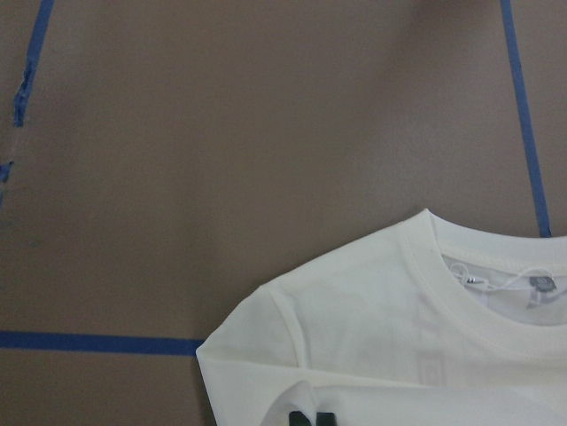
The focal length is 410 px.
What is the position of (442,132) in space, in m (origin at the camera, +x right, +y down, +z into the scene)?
(0.127, -0.066, 0.331)

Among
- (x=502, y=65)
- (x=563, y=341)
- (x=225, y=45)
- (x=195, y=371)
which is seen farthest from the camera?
(x=502, y=65)

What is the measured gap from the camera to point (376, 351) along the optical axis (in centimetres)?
27.0

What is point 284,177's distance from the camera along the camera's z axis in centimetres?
30.5

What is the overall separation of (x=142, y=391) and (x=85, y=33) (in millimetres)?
272

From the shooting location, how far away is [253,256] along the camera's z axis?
285 millimetres

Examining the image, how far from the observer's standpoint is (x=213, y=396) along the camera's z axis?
0.253 meters

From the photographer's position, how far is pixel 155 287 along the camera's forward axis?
0.892ft

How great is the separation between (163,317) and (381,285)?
0.483ft

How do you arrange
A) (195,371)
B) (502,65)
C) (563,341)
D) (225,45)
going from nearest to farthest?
1. (195,371)
2. (563,341)
3. (225,45)
4. (502,65)

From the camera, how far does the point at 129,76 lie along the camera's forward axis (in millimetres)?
318

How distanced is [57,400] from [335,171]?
0.771ft

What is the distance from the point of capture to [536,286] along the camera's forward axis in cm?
29.5

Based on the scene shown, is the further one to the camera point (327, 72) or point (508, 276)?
point (327, 72)

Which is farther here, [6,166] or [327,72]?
[327,72]

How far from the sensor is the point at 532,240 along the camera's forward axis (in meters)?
0.305

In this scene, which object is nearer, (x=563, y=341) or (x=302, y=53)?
(x=563, y=341)

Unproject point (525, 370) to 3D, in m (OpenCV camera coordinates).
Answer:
(0.162, 0.104, 0.275)

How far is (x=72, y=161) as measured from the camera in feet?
0.960

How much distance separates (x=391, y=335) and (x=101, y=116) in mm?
259

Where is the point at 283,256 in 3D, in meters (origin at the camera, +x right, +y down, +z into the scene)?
(0.000, 0.029, 0.287)

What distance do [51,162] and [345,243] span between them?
21.6 cm

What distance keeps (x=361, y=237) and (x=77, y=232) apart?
19.6 cm
